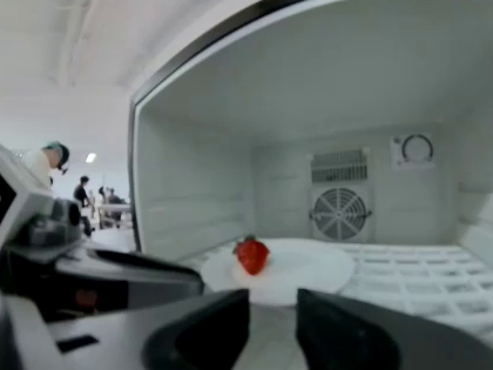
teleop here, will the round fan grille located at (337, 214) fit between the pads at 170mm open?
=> yes
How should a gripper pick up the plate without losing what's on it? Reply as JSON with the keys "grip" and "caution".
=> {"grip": "Hold the plate by its near rim and keep it level", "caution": "Move slowly so the item on top doesn't roll off"}
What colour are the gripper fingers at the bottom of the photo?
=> Black
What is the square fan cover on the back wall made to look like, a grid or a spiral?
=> The fan cover is round, not square.
